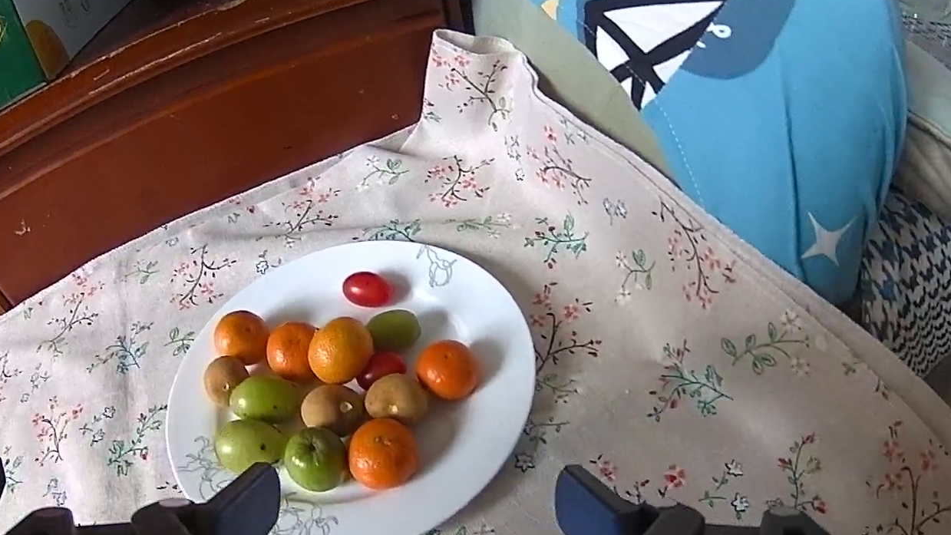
**Question:** How far away from the viewer does the tomato @ (x=383, y=361) sit? Answer in a sentence.
**Answer:** The tomato @ (x=383, y=361) sits about 29.2 cm away.

**Question:** Could you tell me whether the orange @ (x=383, y=455) would fit into a gap 7 cm wide? Return a boolean.
**Answer:** True

**Question:** What distance separates the tomato @ (x=383, y=361) from the orange @ (x=383, y=455)? Answer in a sentence.
**Answer:** They're about 5.9 cm apart.

